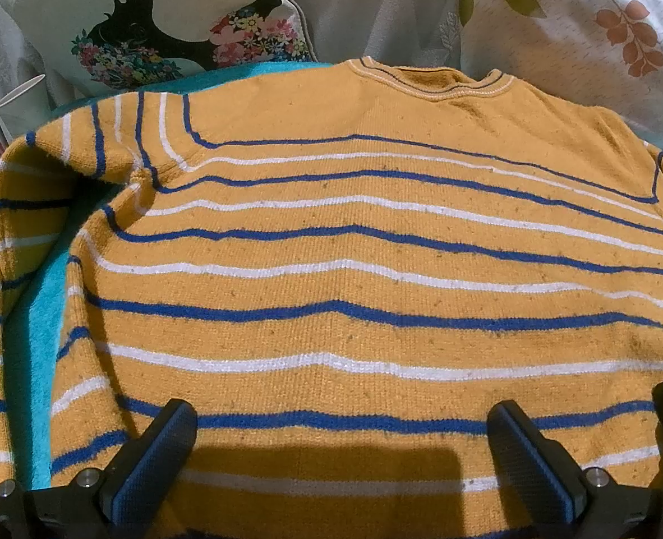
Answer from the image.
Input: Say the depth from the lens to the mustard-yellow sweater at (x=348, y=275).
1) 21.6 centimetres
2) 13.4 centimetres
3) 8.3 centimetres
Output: 2
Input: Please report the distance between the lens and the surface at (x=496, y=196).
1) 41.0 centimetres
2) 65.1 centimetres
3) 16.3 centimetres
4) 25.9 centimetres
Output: 3
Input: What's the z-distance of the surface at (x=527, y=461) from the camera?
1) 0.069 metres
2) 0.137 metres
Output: 1
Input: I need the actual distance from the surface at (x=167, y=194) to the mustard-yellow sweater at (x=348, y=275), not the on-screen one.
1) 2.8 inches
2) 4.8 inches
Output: 2
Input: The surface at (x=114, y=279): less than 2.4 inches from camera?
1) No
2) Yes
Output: 1
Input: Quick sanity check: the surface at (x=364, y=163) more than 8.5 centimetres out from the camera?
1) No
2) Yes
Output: 2
